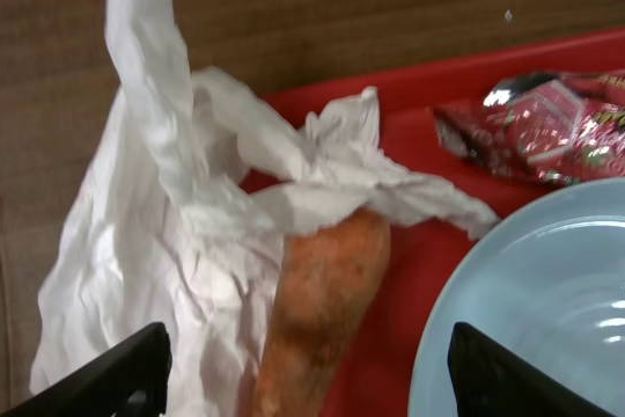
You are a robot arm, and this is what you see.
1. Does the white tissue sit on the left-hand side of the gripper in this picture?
Yes
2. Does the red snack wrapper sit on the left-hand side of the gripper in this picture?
No
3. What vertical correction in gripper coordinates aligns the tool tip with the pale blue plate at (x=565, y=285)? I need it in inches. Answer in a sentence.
The gripper should go 1.0 inches down.
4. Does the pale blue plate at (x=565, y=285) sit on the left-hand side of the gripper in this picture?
No
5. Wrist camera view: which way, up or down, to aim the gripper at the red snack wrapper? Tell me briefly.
Should be up.
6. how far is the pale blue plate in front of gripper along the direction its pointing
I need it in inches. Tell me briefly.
Looks like 2.2 inches.
